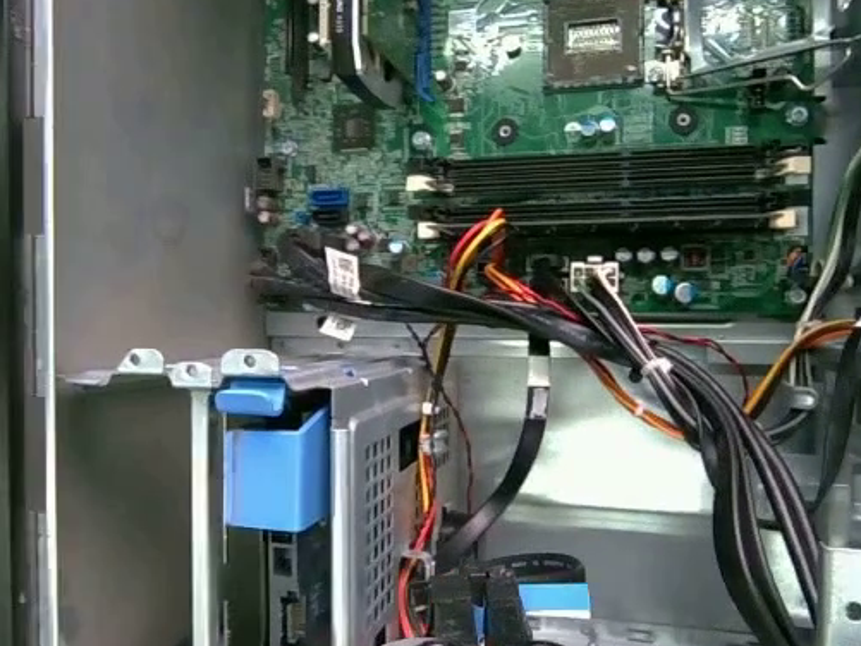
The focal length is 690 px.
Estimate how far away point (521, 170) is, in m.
0.29
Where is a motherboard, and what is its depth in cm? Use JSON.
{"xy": [595, 73], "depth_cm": 28.8}
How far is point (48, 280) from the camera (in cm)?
18.4
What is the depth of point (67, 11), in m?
0.21
